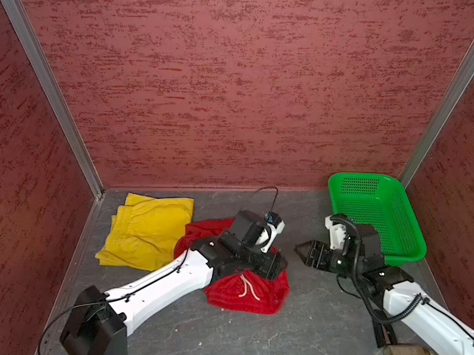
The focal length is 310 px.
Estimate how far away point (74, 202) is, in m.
1.108
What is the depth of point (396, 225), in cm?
109.8
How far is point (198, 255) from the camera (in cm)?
57.0
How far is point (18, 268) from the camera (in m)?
0.809
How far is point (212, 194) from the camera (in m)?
1.223
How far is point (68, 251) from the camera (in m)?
1.068
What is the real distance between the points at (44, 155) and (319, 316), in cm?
94.1
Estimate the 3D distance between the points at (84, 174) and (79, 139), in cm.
14.3
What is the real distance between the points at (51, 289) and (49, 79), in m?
0.625
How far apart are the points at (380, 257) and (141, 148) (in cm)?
86.0
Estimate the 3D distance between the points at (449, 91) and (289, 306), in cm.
80.4
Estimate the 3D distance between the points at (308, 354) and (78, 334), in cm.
60.7
